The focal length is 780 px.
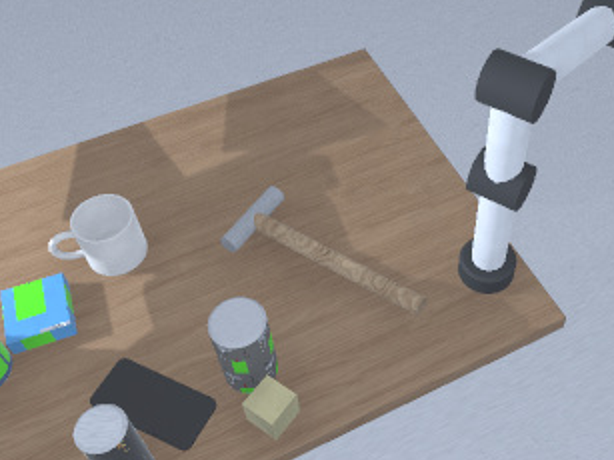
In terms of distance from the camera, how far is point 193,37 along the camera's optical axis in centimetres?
257.5

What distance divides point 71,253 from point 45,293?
6.7 centimetres

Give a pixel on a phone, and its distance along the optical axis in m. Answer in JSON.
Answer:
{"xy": [157, 403], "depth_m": 0.966}

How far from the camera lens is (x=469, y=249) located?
1.025 metres

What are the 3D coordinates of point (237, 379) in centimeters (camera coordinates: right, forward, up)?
(-7.9, 93.8, -17.4)

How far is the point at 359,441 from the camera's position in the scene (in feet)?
5.591

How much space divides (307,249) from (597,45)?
459 mm

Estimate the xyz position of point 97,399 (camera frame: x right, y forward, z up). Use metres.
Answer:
(-0.247, 0.977, -0.202)

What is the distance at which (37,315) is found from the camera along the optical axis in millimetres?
1035

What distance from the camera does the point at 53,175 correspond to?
1.216m

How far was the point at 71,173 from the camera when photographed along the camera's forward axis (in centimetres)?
121.6

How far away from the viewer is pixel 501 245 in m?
0.958

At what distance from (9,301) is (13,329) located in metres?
0.044

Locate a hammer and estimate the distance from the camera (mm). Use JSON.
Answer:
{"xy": [315, 251], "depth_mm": 1060}

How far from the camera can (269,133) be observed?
4.047 ft
